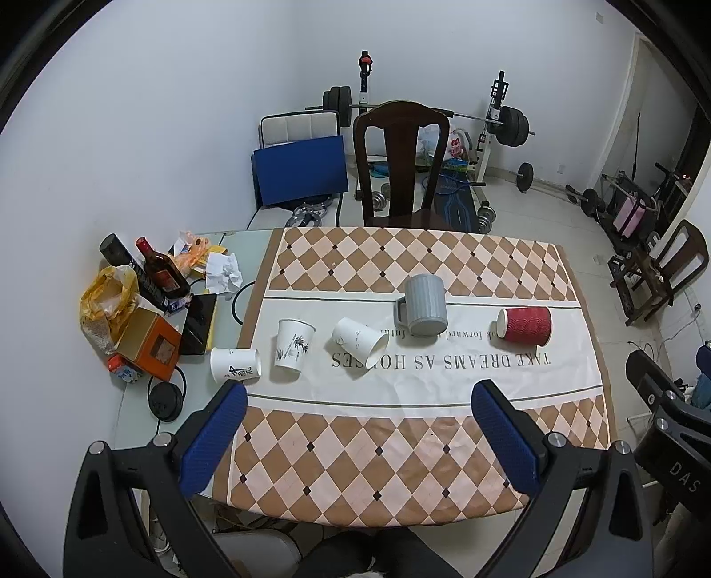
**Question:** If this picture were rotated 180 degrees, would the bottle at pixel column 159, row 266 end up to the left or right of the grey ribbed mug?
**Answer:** right

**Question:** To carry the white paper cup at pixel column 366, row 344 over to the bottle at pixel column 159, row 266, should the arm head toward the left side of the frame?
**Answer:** yes

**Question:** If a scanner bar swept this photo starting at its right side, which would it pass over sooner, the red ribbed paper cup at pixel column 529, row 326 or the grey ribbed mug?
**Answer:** the red ribbed paper cup

